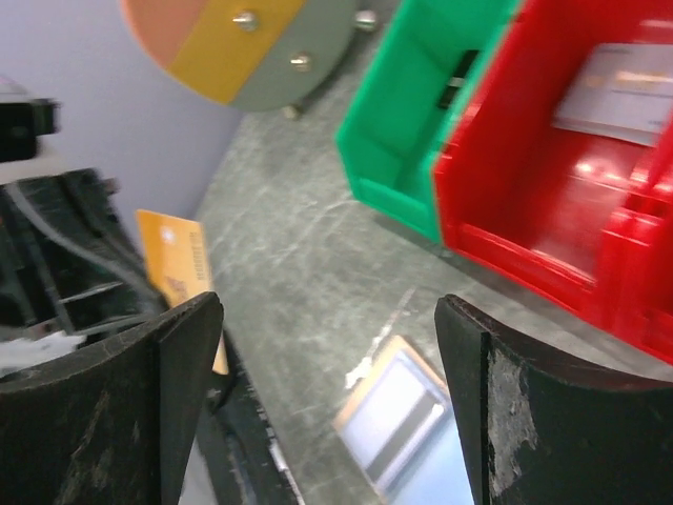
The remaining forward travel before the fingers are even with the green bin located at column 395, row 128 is 240 mm.
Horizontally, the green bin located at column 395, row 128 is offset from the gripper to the right.
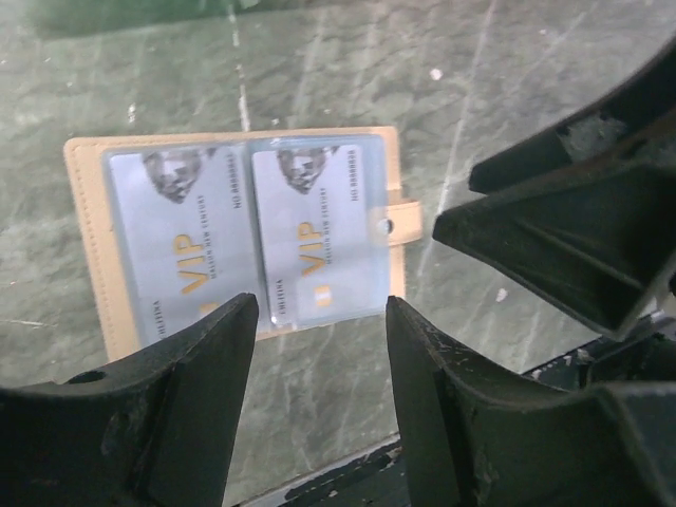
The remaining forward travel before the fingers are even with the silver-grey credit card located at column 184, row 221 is 52 mm.
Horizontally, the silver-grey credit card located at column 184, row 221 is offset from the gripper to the left.
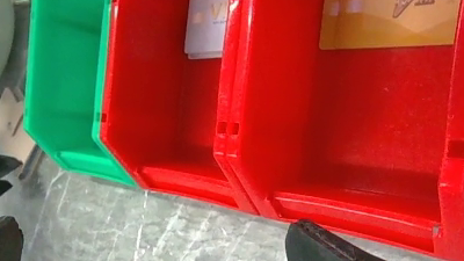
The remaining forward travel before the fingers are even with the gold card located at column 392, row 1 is 170 mm.
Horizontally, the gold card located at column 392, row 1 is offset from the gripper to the right.
